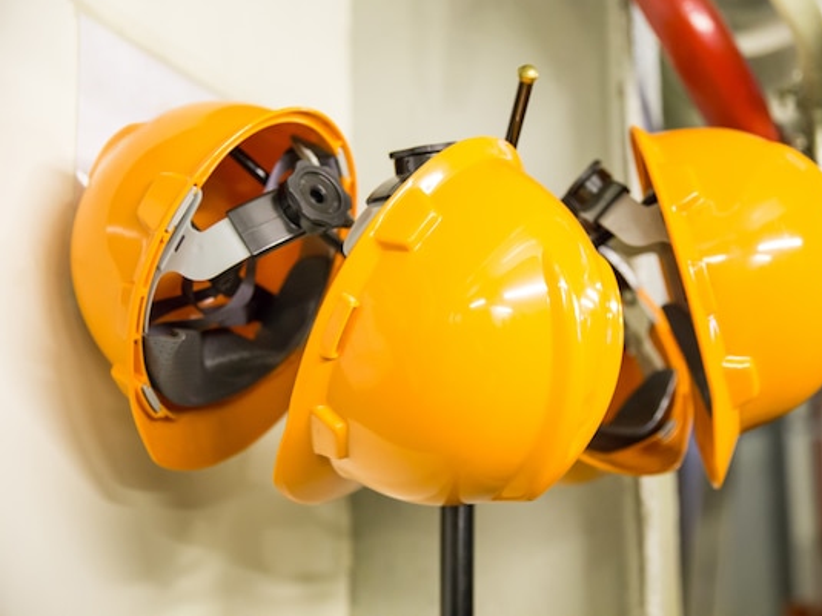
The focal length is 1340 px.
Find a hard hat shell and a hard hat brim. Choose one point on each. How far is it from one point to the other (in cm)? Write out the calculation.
Hard hat shell: pixel (145, 235), depth ~ 93.9 cm
Hard hat brim: pixel (701, 308), depth ~ 98.7 cm
Gap in the image plane ~ 40.1 cm
Depth gap = 98.7 - 93.9 = 4.8 cm
Distance = sqrt(gap in the image plane**2 + depth gap**2) = sqrt(40.1**2 + 4.8**2) = 40.4 cm
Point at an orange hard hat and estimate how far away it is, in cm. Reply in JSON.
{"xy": [209, 266], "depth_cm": 94.5}
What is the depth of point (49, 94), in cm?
100.4
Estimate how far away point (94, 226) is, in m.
0.962
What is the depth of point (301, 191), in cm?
95.7
